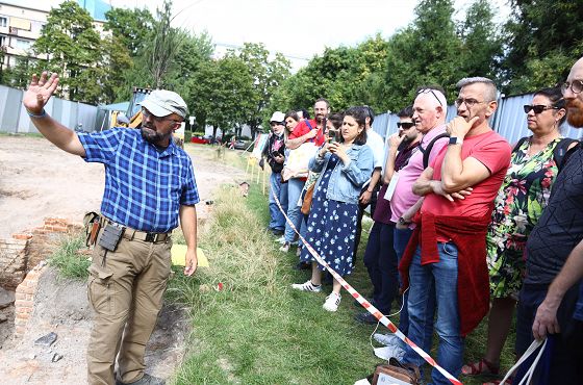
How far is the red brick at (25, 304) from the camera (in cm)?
405.9
